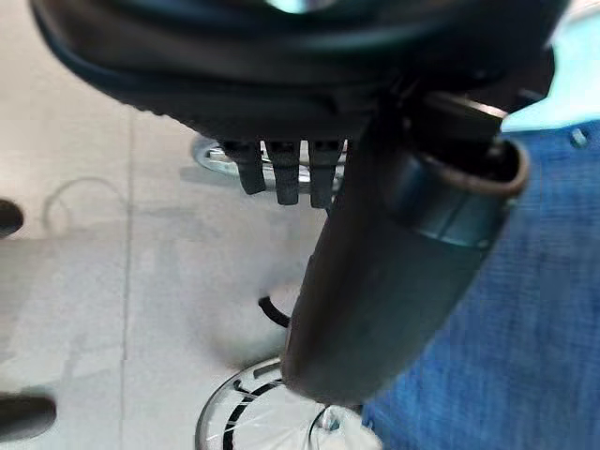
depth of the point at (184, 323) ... 59.8 centimeters
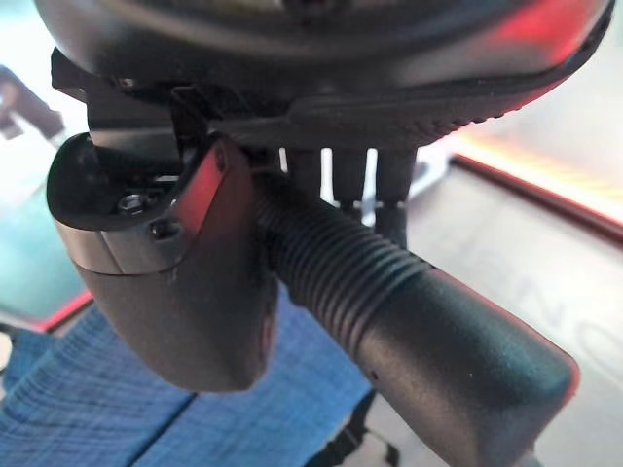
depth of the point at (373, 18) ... 4.1 centimeters
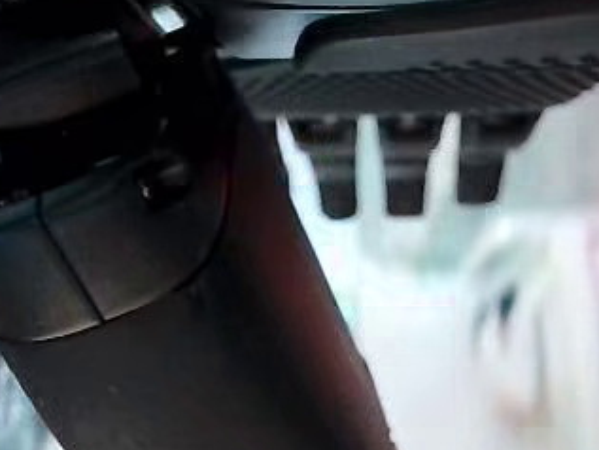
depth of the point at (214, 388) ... 6.5 centimeters
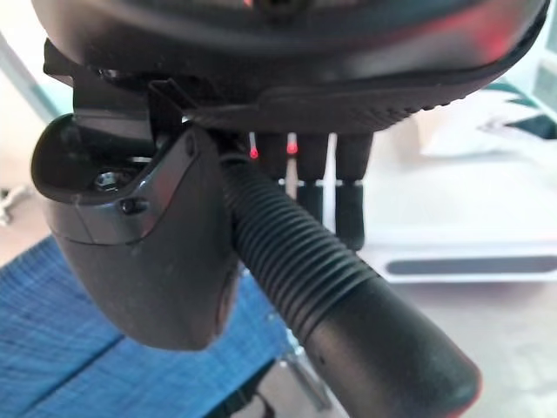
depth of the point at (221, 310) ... 8.3 centimeters
